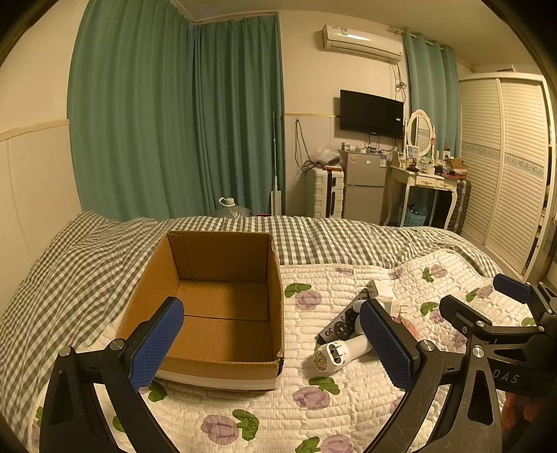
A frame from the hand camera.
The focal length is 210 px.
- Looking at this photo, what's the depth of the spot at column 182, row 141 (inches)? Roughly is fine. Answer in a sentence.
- The camera sees the spot at column 182, row 141 at a depth of 68 inches.
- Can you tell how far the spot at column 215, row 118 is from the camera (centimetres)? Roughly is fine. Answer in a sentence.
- Relative to the camera, the spot at column 215, row 118 sits at a depth of 200 centimetres.
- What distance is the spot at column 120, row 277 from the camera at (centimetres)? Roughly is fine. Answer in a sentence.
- In this image, the depth of the spot at column 120, row 277 is roughly 39 centimetres.
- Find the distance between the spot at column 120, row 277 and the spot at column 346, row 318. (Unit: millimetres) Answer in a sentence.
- The distance of the spot at column 120, row 277 from the spot at column 346, row 318 is about 472 millimetres.
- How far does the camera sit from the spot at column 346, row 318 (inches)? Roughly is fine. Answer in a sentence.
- The distance between the lens and the spot at column 346, row 318 is 13 inches.
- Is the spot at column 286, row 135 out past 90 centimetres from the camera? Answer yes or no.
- yes
